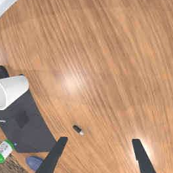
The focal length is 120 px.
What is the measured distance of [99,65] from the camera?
0.310 meters

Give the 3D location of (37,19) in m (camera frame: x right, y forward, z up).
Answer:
(-0.149, 0.306, 0.191)

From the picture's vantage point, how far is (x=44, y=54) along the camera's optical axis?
33.0 centimetres

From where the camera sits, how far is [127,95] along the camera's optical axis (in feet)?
1.041

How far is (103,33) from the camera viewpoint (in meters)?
0.286

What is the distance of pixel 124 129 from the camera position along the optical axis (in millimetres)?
348

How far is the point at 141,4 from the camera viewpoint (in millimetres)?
245

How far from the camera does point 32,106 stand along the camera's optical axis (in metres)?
0.385

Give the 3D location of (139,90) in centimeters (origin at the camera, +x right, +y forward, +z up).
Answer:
(14.2, 30.7, -1.1)

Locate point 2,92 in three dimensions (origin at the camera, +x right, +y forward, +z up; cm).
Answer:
(-25.2, 31.4, -1.6)

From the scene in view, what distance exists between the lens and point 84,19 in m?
0.285

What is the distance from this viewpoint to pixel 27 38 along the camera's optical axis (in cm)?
32.8
